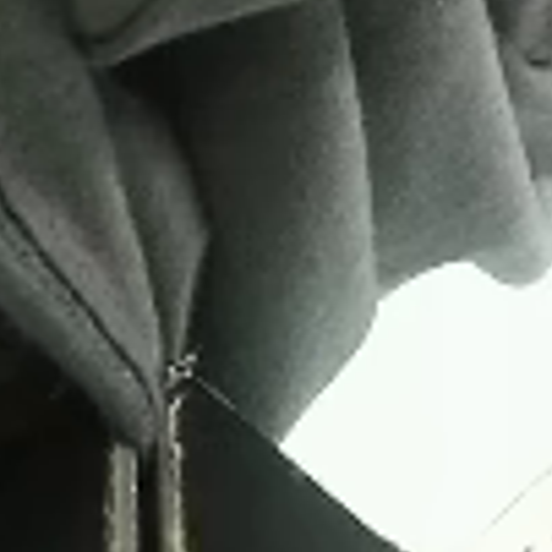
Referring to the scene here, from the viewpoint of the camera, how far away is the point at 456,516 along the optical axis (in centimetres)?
48.3

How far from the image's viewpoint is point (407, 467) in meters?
0.42

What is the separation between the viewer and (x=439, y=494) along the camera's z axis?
45.9 cm

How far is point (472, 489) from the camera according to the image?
48.8 centimetres

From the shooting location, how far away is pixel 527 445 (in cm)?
53.0

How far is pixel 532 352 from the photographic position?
501mm

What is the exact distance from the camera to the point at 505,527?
1.778 feet
